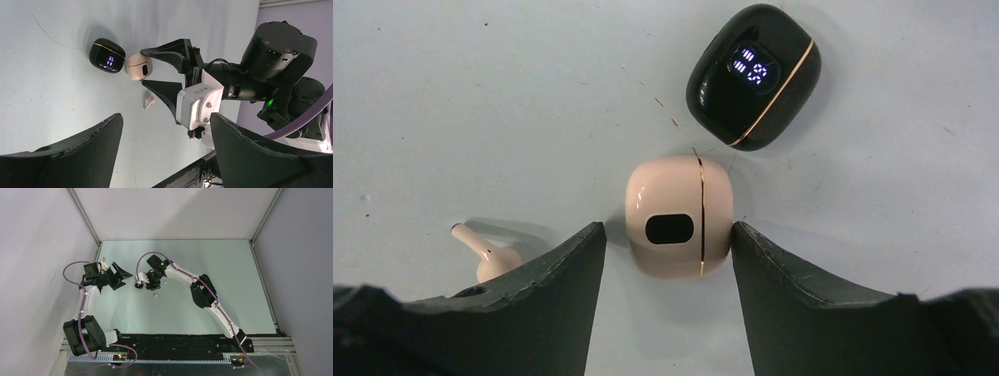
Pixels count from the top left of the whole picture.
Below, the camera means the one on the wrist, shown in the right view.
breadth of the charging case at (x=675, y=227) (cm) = 4
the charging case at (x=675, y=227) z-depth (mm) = 133
